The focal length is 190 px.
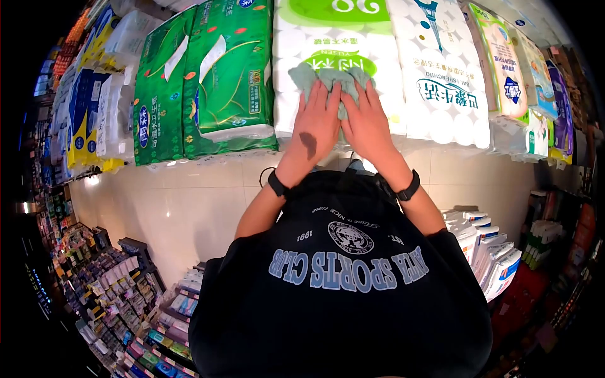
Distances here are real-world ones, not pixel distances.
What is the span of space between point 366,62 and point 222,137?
1.215 feet

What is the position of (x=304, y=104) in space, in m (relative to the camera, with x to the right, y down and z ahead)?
(-0.018, -0.167, 0.347)

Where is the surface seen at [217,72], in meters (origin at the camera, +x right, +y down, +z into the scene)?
(-0.203, -0.251, 0.319)

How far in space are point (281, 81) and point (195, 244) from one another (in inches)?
93.66

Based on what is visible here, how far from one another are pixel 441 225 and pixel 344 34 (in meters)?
0.473

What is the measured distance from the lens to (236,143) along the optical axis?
1.542ft

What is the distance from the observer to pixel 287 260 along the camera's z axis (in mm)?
268

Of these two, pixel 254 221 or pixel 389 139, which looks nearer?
pixel 389 139

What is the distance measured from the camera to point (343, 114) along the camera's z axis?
1.096 ft

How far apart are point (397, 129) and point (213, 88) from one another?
0.397 metres

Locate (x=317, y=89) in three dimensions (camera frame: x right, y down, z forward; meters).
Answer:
(0.008, -0.194, 0.337)

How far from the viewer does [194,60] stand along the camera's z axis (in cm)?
41.7

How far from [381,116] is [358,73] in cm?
9.5

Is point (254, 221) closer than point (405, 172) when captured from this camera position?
No

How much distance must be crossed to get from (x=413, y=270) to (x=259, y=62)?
1.489 ft

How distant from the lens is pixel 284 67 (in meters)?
0.350

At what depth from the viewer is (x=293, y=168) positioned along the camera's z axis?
1.107ft

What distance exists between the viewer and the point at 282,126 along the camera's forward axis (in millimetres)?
379

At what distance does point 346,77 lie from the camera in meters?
0.312

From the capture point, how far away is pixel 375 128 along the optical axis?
0.326m
